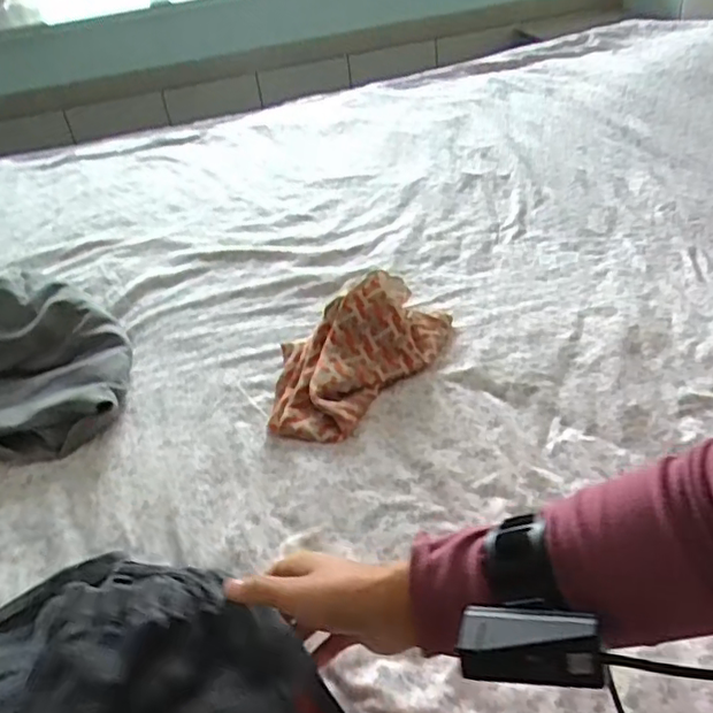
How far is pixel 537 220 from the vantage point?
3.458 feet

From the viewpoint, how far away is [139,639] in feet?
1.380

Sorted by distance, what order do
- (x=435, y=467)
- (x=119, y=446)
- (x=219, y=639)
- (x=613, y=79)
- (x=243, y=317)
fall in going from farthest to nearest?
(x=613, y=79)
(x=243, y=317)
(x=119, y=446)
(x=435, y=467)
(x=219, y=639)

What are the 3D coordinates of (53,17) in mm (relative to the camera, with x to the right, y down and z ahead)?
(-1104, -1234, 2431)

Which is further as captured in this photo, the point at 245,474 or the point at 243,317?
the point at 243,317

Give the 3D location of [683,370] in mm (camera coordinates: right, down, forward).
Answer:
(360, 16, 733)

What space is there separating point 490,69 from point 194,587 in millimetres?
1535

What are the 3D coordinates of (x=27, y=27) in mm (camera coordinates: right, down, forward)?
(-1198, -1198, 2426)

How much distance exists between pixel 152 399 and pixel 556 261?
582 mm

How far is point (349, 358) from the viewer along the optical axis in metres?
0.761

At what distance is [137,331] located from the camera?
2.912ft

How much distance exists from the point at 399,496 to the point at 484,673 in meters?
0.302

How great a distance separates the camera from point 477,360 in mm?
779

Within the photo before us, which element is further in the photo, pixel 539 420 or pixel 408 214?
pixel 408 214

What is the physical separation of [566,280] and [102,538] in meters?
0.659

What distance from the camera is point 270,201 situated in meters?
1.173

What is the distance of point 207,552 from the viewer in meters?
0.607

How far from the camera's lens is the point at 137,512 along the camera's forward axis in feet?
2.100

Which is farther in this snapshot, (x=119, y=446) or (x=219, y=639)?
(x=119, y=446)

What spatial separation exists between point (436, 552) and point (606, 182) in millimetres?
919

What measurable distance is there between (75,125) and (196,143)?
868mm

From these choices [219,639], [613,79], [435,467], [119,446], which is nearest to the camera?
[219,639]

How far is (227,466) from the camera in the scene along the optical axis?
0.682m
